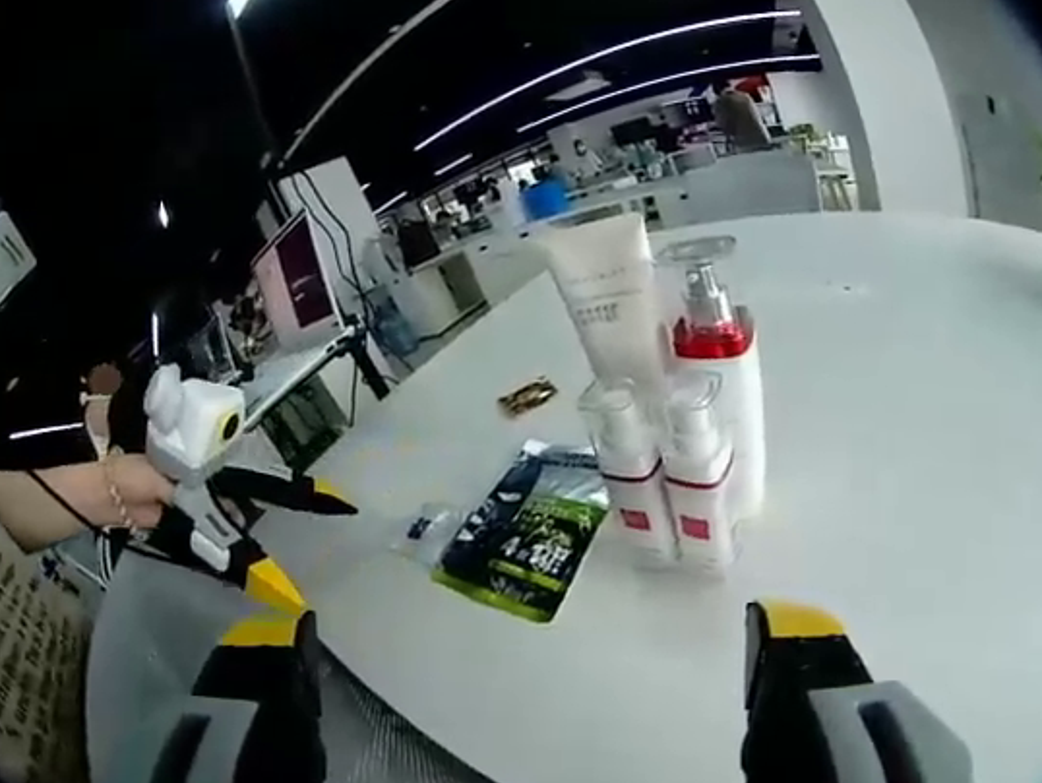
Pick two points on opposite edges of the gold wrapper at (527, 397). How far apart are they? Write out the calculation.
Actual span ≈ 6.2 cm
Endpoints: (503, 410), (552, 385)
Span in pixels = sqrt((552 - 503)^2 + (410 - 385)^2) = 55 px
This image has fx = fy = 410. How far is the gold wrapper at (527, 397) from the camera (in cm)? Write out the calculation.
Depth = focal length * actual span / span in pixels = 410 * 6.2 / 55 = 46.2 cm
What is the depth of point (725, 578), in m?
0.20
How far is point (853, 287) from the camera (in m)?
0.39
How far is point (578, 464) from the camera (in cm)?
33.2
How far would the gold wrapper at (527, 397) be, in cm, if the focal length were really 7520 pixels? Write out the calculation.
Depth = focal length * actual span / span in pixels = 7520 * 6.2 / 55 = 847.7 cm
